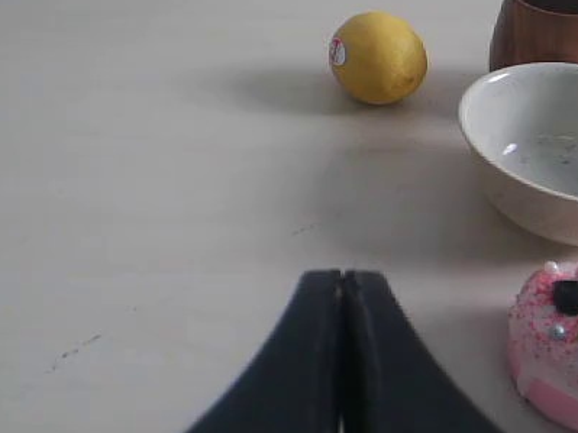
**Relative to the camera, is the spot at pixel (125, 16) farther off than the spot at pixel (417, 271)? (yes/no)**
yes

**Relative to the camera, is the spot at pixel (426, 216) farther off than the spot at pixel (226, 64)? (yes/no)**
no

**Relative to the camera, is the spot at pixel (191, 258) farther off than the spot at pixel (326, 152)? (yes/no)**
no

